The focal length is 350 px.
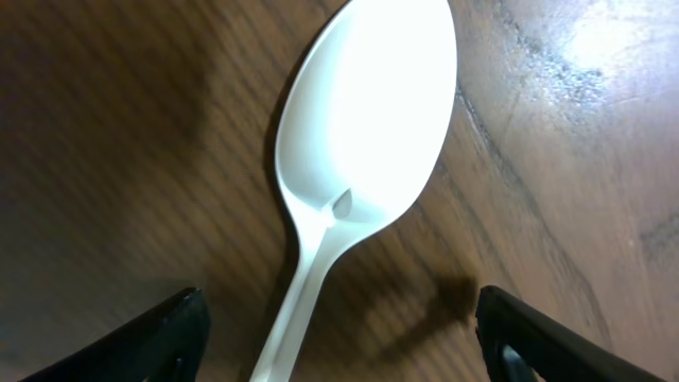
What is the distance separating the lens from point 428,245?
9.3 centimetres

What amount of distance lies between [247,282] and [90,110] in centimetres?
5.9

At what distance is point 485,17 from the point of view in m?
0.073

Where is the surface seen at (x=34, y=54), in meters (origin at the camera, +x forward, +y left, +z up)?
(0.079, 0.070, 0.031)

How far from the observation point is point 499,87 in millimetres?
78

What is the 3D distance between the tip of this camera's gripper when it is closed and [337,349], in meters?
0.019

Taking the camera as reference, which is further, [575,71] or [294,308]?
[294,308]

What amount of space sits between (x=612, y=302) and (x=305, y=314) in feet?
0.291

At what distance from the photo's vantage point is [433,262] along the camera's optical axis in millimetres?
95

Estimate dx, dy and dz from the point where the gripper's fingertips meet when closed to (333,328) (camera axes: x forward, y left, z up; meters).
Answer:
(0.009, 0.001, -0.007)

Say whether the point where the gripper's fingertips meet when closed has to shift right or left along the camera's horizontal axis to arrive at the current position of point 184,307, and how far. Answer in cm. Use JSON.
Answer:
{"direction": "left", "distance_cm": 3.6}

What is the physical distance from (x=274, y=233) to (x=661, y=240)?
0.103 m

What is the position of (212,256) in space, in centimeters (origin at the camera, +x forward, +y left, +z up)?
(9.6, 3.5, -1.9)

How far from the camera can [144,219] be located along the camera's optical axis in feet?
0.304

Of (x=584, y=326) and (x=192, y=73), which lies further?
(x=584, y=326)

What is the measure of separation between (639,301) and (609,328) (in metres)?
0.011

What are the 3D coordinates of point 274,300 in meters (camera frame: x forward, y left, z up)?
(0.101, 0.018, -0.033)

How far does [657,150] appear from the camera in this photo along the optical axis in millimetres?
82

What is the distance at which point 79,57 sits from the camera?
0.079 m

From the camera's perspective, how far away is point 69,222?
0.094 m

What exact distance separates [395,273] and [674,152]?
7.4cm

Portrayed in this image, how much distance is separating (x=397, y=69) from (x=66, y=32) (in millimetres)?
75

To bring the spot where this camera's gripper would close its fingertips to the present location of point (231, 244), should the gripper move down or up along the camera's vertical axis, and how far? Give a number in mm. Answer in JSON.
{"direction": "up", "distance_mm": 20}

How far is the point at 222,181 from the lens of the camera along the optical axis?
88 mm
